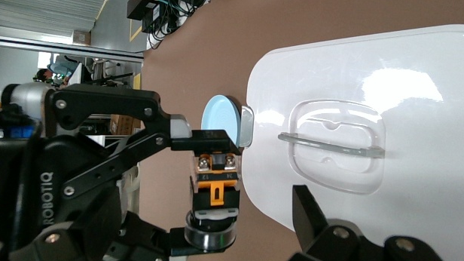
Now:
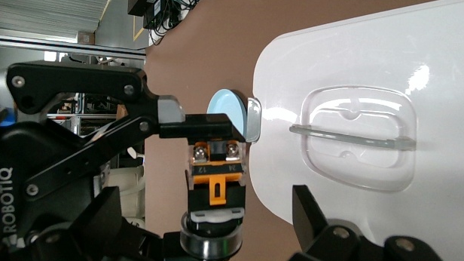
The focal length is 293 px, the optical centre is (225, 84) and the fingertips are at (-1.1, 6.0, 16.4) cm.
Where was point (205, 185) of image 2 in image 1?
[207, 189]
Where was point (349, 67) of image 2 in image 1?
[332, 83]
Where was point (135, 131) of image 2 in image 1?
[152, 145]
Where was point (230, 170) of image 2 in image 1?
[228, 178]
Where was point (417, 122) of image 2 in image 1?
[386, 134]
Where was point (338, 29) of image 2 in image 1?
[323, 49]
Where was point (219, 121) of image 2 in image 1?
[220, 137]
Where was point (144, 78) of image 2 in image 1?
[159, 100]
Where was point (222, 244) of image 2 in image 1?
[219, 237]
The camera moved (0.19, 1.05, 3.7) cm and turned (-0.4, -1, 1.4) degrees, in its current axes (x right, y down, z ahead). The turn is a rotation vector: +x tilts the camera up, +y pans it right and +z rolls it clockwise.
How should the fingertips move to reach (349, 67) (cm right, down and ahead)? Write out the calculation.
Match in image 1: (332, 83)
Lens distortion: small, but there's too little parallax to triangulate reliably
Estimated depth ≈ 29.4 cm
Right of the camera ≈ 12.6 cm
Down from the camera ≈ -1.8 cm
From the fingertips = (right, down, depth) - fingertips = (12.6, -1.8, 29.4) - (-1.1, 6.0, 16.4) = (13.7, -7.8, 13.0) cm
Would the fingertips close on that exact spot? no
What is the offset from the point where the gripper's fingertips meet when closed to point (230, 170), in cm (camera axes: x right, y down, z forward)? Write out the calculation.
Match in image 1: (228, 178)
Lens distortion: small
With the camera's turn undone = (228, 178) rotated by (0.4, 1, -1.4) degrees = (235, 176)
Shift in y = 176 - 170 = 6 px, too small to triangulate
Estimated depth ≈ 15.5 cm
Right of the camera = (x - centre x) * depth / focal length = (230 - 225) * 15.5 / 293 = 0.3 cm
Down from the camera = (y - centre y) * depth / focal length = (170 - 84) * 15.5 / 293 = 4.5 cm
From the fingertips = (right, down, depth) - fingertips = (0.3, 4.5, 15.5) - (-1.1, 6.0, 16.4) = (1.4, -1.5, -0.9) cm
Would the fingertips close on that exact spot? maybe
